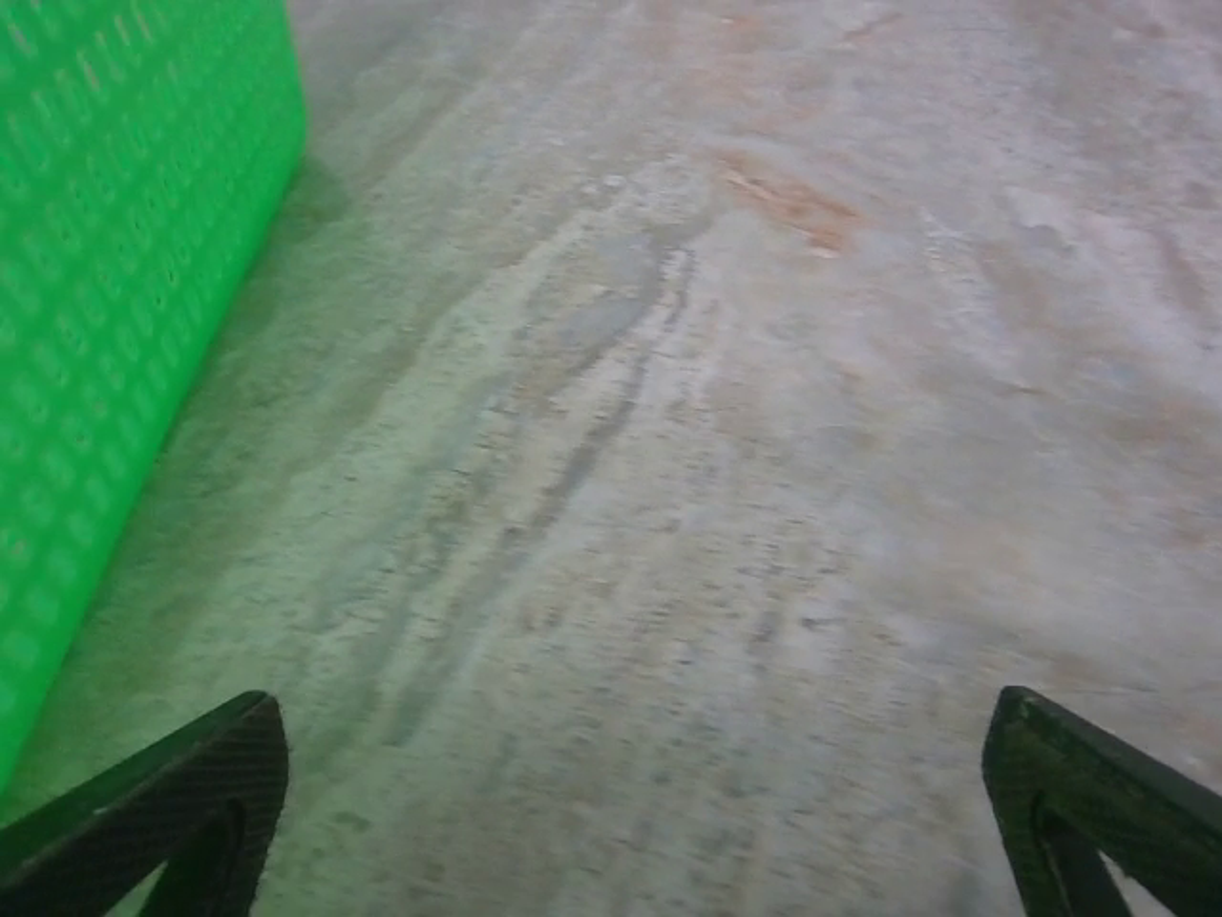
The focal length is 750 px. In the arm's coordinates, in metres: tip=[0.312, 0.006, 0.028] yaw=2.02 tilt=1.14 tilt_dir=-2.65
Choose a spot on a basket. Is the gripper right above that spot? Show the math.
Basket: at (155, 113)
Where the gripper would land: (647, 782)
Gap right in the image ≈ -0.093 m
Gap up in the image ≈ 0.116 m
Image right, in the arm's axes = (cos(yaw), sin(yaw)) = (cos(2.02), sin(2.02)) = (-0.434, 0.901)
Image up, in the arm's axes = (-sin(yaw), cos(yaw)) = (-0.901, -0.434)
Move = gap right * image right + gap up * image up = -0.093 * (-0.434, 0.901) + 0.116 * (-0.901, -0.434) = (-0.064, -0.134) m
New position = tip + move = (0.312, 0.006) + (-0.064, -0.134) = (0.248, -0.128) m
Length of the move = sqrt((-0.064)^2 + (-0.134)^2) = 0.148 m
Lined up (within 0.02 m)? 0.148 >= 0.02, so no
